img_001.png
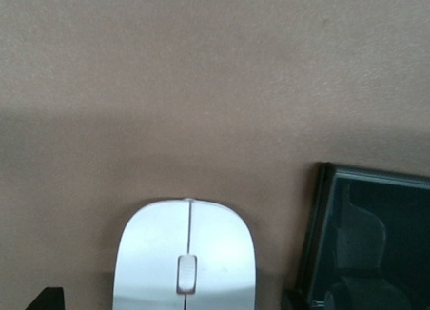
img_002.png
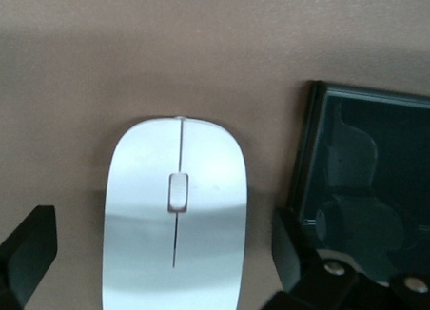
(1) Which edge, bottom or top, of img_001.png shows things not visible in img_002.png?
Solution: top
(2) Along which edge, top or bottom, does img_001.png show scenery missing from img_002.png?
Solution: top
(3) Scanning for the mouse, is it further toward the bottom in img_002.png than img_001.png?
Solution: no
